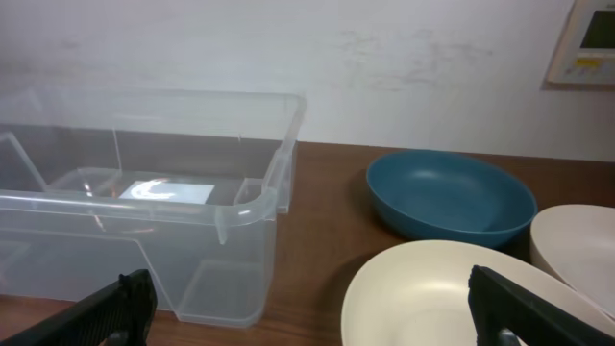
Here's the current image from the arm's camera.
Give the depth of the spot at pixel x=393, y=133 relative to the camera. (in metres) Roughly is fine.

It's roughly 0.60 m from the lens.

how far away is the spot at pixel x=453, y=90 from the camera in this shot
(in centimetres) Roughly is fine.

Approximately 55 cm.

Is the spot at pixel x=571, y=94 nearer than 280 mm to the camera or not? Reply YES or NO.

NO

